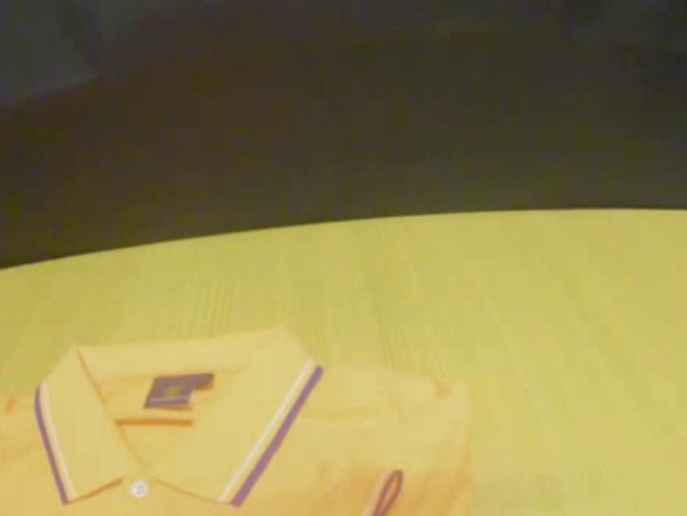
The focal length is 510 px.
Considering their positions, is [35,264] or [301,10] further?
[35,264]

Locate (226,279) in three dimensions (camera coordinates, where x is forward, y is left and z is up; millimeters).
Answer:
(363, 86, -17)

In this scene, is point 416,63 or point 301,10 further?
point 416,63

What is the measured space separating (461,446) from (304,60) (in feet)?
0.981

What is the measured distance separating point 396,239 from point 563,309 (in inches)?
5.72

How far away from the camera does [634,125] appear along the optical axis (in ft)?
1.225

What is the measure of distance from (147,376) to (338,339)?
4.73 inches

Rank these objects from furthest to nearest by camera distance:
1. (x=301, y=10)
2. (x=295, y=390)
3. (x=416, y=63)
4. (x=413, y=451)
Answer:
1. (x=416, y=63)
2. (x=301, y=10)
3. (x=295, y=390)
4. (x=413, y=451)

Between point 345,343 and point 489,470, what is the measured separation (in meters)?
0.124

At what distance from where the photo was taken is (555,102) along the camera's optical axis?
0.361 meters

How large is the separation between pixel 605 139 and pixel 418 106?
0.170m

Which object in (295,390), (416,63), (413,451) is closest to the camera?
(413,451)

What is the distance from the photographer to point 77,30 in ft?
0.957

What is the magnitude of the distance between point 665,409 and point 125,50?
442 millimetres

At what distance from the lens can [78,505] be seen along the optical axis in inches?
7.60

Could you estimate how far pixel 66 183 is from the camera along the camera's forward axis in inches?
14.37

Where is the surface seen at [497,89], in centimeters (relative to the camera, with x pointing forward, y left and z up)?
(35.3, -11.7, 15.1)

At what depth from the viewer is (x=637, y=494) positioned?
0.192 meters

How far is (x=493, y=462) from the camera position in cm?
21.9

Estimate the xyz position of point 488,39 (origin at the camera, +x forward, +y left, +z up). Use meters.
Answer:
(0.327, -0.105, 0.188)

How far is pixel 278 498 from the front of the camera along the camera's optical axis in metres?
0.205

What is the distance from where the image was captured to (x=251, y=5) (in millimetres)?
301

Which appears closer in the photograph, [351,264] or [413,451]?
[413,451]
